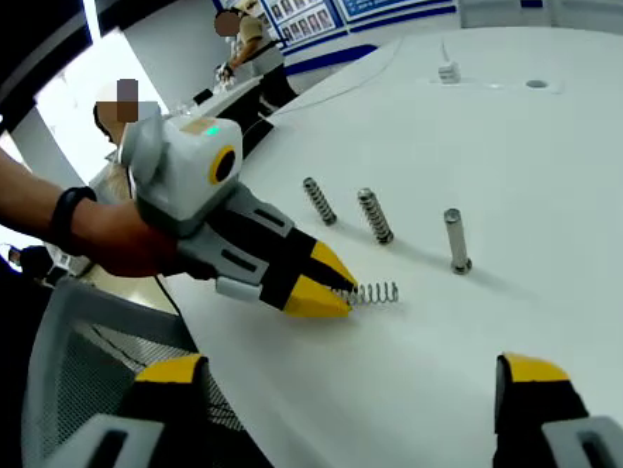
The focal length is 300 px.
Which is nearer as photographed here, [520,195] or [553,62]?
[520,195]

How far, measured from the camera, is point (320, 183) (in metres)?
0.40

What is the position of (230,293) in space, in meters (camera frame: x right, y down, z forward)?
(-0.056, 0.040, 0.194)

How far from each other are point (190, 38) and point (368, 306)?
16.473 ft

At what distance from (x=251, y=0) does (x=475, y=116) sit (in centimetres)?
409.4

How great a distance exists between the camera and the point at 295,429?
0.598 feet

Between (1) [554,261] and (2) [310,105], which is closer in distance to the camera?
(1) [554,261]

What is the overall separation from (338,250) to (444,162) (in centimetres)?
16.0

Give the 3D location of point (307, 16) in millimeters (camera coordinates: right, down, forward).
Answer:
(-128, -2389, 2643)

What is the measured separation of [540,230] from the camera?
0.625 feet

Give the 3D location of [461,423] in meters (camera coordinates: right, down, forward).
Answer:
(0.084, 0.116, 0.134)

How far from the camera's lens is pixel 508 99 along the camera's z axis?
13.55 inches

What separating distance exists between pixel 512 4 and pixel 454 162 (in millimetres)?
1826

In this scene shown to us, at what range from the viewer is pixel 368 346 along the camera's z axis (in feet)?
0.67

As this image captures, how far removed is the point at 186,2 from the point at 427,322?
5.37 meters

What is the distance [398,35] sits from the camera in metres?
2.12

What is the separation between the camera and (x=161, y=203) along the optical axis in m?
0.17

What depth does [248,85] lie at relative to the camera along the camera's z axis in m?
1.98

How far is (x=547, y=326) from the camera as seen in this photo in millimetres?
142

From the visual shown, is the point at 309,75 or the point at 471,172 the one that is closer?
the point at 471,172

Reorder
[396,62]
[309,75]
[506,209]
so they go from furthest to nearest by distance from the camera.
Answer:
[309,75] > [396,62] > [506,209]

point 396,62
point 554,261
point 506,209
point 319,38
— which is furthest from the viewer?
point 319,38

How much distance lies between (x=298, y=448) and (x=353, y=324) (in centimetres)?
10.7
